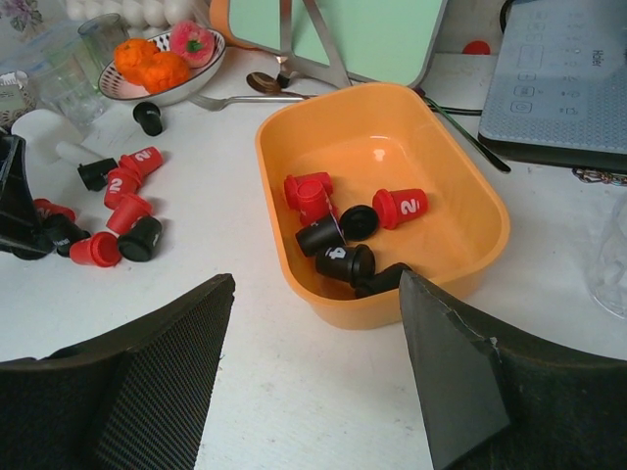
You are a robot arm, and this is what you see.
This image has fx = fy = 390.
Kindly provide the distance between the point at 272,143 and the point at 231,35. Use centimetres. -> 29.1cm
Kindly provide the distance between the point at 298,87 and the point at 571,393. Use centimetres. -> 53.4cm
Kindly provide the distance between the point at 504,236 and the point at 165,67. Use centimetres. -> 49.7cm
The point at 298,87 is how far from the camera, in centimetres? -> 52.8cm
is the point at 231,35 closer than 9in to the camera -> No
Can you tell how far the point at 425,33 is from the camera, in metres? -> 0.370m
